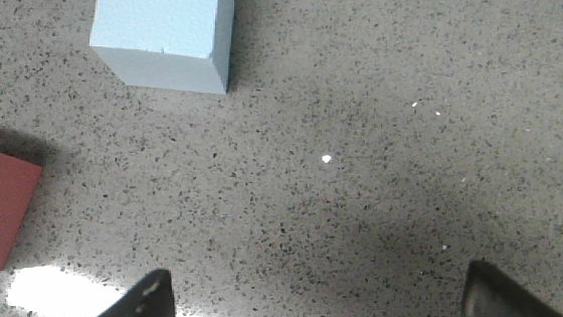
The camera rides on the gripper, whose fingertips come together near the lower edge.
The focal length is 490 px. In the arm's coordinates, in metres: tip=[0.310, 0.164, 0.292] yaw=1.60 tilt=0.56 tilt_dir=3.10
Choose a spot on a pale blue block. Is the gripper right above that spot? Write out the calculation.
Pale blue block: at (162, 32)
Going straight down, the gripper lands at: (317, 282)
Offset right in the image ≈ -0.074 m
Offset up in the image ≈ 0.122 m
Image right, in the arm's axes = (cos(yaw), sin(yaw)) = (cos(1.60), sin(1.60)) = (-0.029, 1.000)
Image up, in the arm's axes = (-sin(yaw), cos(yaw)) = (-1.000, -0.029)
Move = offset right × image right + offset up × image up = -0.074 × (-0.029, 1.000) + 0.122 × (-1.000, -0.029) = (-0.120, -0.078) m
New position = tip + move = (0.310, 0.164) + (-0.120, -0.078) = (0.190, 0.086) m
Length of the move = √((-0.120)² + (-0.078)²) = 0.143 m
Lined up (within 0.02 m)? 0.143 ≥ 0.02, so no
